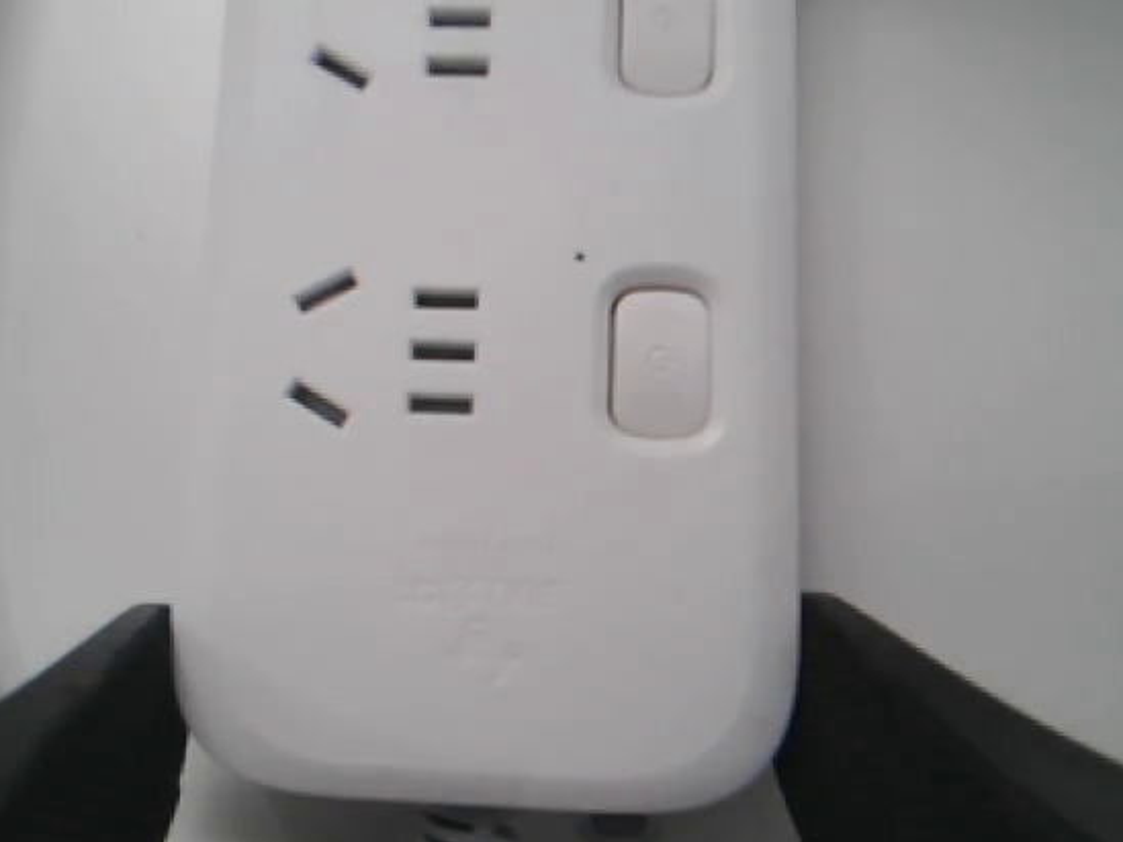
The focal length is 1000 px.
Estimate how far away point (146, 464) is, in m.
0.142
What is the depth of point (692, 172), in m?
0.116
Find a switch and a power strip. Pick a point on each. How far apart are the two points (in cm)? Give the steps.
Switch: pixel (659, 325), depth ≈ 11.4 cm
Power strip: pixel (489, 563), depth ≈ 10.9 cm
Difference across the image ≈ 3.3 cm
Depth difference = 11.4 - 10.9 = 0.5 cm
Distance = √(difference across the image² + depth difference²) = √(3.3² + 0.5²) = 3.3 cm
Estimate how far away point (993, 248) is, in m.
0.143
